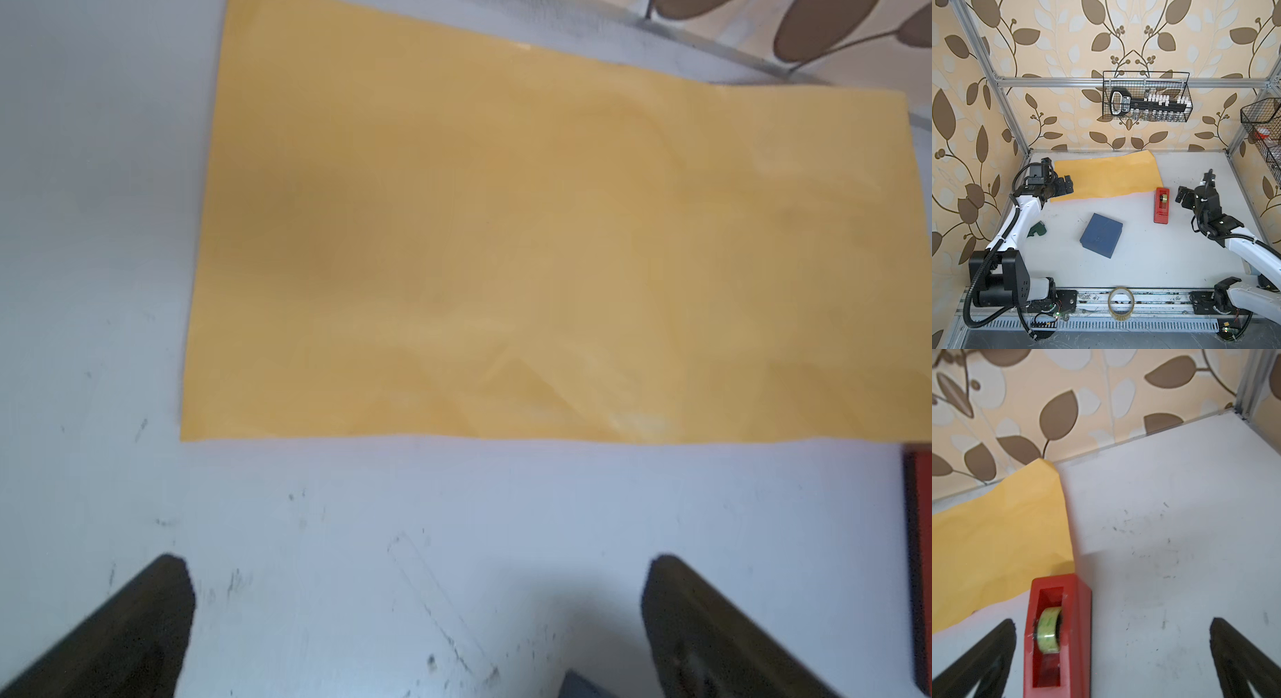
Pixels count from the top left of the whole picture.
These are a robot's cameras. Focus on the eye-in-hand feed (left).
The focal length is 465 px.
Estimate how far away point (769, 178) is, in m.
0.385
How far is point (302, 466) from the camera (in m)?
0.255
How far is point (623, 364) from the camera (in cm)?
31.4
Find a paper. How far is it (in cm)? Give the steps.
Location: (545, 249)
Opposite edges: (584, 440), (587, 59)
Span in the image = √((587 - 584)² + (440 - 59)²) = 381 px
Physical span ≈ 27.4 cm
Depth = focal length × physical span / span in the image = 465 × 27.4 / 381 = 33.4 cm
